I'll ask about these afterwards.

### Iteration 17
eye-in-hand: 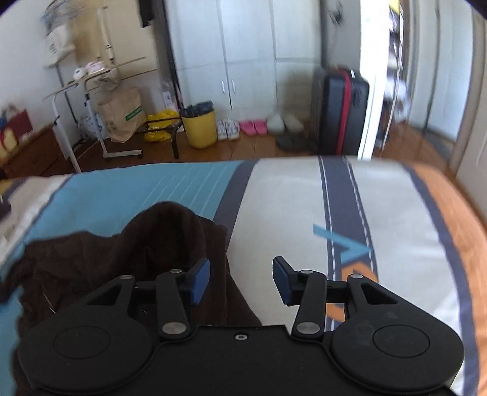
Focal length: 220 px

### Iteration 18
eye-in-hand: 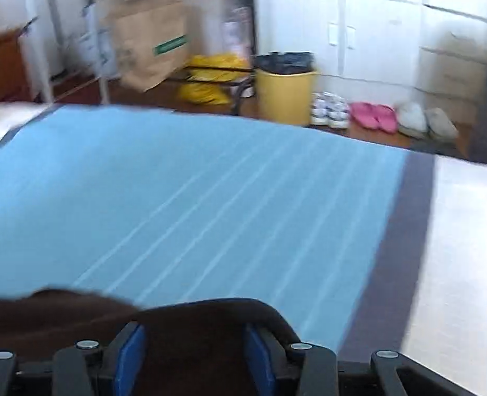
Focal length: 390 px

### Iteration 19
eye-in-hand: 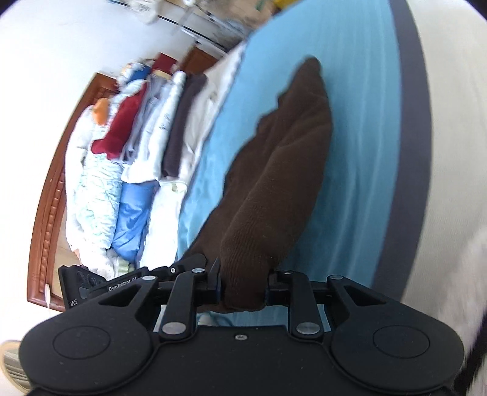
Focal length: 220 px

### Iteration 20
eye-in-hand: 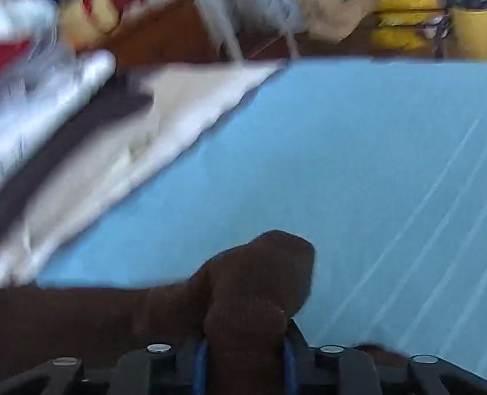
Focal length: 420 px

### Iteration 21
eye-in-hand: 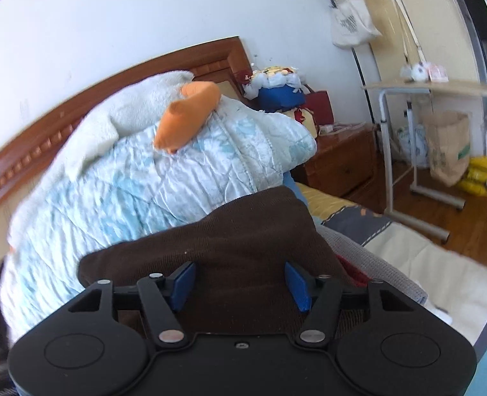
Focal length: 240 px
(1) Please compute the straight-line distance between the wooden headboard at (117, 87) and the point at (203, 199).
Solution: Looks like 76.9 centimeters.
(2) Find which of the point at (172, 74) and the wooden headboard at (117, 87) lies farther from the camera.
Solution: The wooden headboard at (117, 87), it's more distant.
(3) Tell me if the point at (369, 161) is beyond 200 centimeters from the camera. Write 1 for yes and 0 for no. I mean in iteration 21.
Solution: 0
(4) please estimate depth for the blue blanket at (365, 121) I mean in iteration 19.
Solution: Somewhere near 19.9 centimeters.
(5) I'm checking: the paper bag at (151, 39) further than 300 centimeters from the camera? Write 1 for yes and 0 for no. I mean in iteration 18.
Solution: 0
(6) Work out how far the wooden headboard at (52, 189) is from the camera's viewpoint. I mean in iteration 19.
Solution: 106.1 centimeters.
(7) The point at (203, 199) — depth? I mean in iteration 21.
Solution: Close to 33.3 centimeters.
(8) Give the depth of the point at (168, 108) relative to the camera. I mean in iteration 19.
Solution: I'd estimate 56.2 centimeters.
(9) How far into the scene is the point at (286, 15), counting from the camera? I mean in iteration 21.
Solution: Its depth is about 104.2 centimeters.
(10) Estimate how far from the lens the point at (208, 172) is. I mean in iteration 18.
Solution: 36.3 centimeters.
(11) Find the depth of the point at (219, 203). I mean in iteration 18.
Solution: About 31.9 centimeters from the camera.
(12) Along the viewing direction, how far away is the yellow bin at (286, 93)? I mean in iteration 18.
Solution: Around 134.7 centimeters.
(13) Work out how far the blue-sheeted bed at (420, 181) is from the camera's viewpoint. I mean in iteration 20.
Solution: It's 34.3 centimeters away.
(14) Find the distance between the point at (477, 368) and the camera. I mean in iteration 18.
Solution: Roughly 17.4 centimeters from the viewpoint.
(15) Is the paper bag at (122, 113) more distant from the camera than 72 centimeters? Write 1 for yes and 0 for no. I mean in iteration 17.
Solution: 1
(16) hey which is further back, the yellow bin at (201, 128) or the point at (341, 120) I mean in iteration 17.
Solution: The yellow bin at (201, 128).
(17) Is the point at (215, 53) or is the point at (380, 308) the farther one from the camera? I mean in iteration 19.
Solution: I think the point at (215, 53).
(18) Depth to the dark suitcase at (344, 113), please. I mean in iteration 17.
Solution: Roughly 83.6 centimeters.
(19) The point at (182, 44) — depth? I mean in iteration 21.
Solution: 87.1 centimeters from the camera.
